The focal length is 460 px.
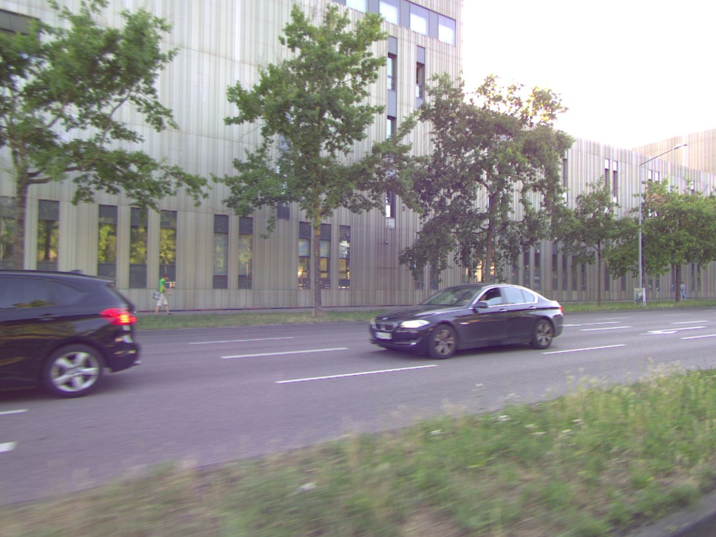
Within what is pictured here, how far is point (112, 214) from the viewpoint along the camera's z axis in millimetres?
20625

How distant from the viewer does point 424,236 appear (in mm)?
21434

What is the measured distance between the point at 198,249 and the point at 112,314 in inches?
691

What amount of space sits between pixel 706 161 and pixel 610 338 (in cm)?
6716

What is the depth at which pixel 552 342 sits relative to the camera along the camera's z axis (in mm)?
10814

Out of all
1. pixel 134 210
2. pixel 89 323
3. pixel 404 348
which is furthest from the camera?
pixel 134 210

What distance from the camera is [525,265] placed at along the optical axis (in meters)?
36.0

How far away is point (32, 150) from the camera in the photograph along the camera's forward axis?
1371cm

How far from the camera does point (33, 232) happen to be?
19.0 metres

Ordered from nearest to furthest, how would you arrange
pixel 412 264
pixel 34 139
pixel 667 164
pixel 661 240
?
pixel 34 139, pixel 412 264, pixel 661 240, pixel 667 164

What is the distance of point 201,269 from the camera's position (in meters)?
22.7

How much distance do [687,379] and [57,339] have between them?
7579mm

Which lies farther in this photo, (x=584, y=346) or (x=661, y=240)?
(x=661, y=240)

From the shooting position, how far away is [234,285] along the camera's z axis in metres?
23.6

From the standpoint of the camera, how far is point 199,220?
22692 mm

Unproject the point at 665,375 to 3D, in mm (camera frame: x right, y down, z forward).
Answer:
(3294, 1099, 4946)

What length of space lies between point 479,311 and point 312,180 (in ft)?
35.9

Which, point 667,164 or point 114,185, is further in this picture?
point 667,164

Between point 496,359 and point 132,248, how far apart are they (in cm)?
1869

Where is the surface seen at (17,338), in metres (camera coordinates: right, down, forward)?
(-4.04, 0.80, 5.30)

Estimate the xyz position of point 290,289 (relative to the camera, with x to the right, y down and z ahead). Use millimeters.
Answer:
(-3743, 1110, 25294)

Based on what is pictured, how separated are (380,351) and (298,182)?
421 inches
